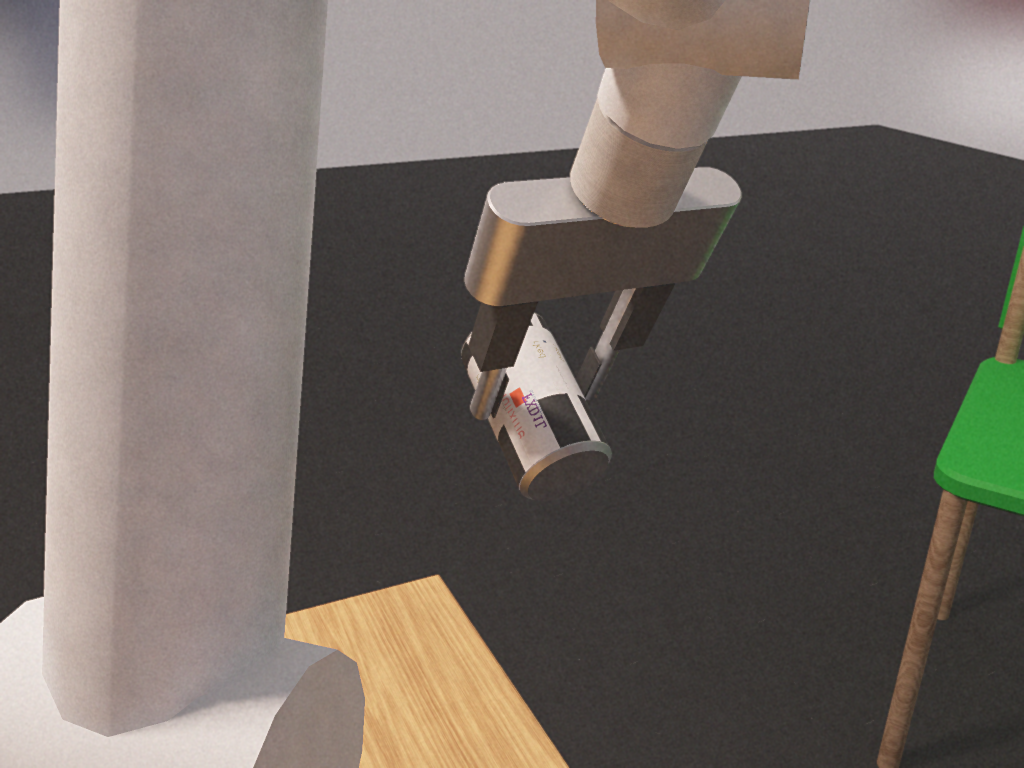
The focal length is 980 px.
the can at x=545, y=421 distance from lens (mm) = 632
the surface at x=322, y=493 depth (mm) = 1918
camera range to the surface at x=709, y=666 (mm) = 1494
viewer distance to the surface at x=196, y=301 (mm) = 227
Distance (the surface at x=361, y=167, the can at x=545, y=421) (mm) = 3998
the surface at x=709, y=666 ↔ the surface at x=585, y=309 distance (mm) = 1521
